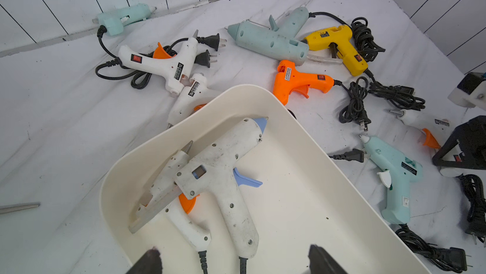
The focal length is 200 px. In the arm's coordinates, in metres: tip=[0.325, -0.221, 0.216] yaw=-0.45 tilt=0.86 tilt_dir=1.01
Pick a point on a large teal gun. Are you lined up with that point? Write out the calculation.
Large teal gun: pixel (401, 169)
Going straight down, the gripper lands at: (212, 238)
Gap right in the image ≈ 0.304 m
Gap up in the image ≈ 0.093 m
Image right, in the arm's axes = (cos(yaw), sin(yaw)) = (cos(-0.45), sin(-0.45)) = (0.900, -0.435)
Image up, in the arm's axes = (-sin(yaw), cos(yaw)) = (0.435, 0.900)
Move = gap right · image right + gap up · image up = 0.304 · (0.900, -0.435) + 0.093 · (0.435, 0.900) = (0.314, -0.049) m
Target = tip + move = (0.325, -0.221) + (0.314, -0.049) = (0.639, -0.270) m
Distance to move = √(0.314² + (-0.049)²) = 0.318 m
Lined up (within 0.02 m)? 0.318 ≥ 0.02, so no
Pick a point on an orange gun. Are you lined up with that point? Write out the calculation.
Orange gun: pixel (292, 81)
Going straight down, the gripper lands at: (212, 238)
Gap right in the image ≈ 0.137 m
Gap up in the image ≈ 0.241 m
Image right, in the arm's axes = (cos(yaw), sin(yaw)) = (cos(-0.45), sin(-0.45)) = (0.900, -0.435)
Image up, in the arm's axes = (-sin(yaw), cos(yaw)) = (0.435, 0.900)
Move = gap right · image right + gap up · image up = 0.137 · (0.900, -0.435) + 0.241 · (0.435, 0.900) = (0.228, 0.157) m
Target = tip + move = (0.325, -0.221) + (0.228, 0.157) = (0.553, -0.064) m
Distance to move = √(0.228² + 0.157²) = 0.277 m
Lined up (within 0.02 m)? 0.277 ≥ 0.02, so no
